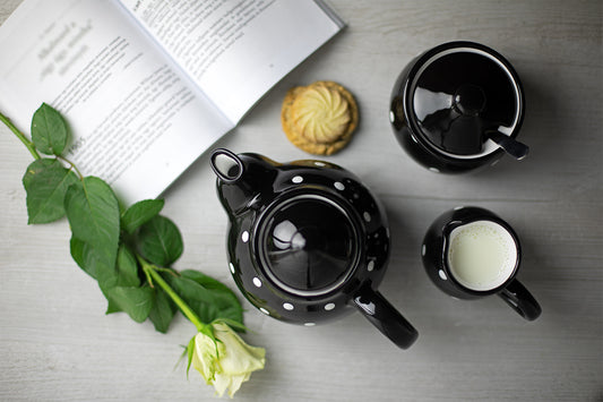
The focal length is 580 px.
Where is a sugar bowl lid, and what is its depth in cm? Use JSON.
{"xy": [464, 99], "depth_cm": 43.5}
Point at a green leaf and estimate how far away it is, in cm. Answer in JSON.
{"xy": [94, 219], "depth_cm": 51.9}
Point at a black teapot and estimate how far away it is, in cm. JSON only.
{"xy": [306, 241], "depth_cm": 39.4}
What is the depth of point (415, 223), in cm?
53.8
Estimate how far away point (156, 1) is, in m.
0.520
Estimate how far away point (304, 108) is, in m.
0.521
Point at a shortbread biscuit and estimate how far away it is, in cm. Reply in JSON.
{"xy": [319, 117], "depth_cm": 51.8}
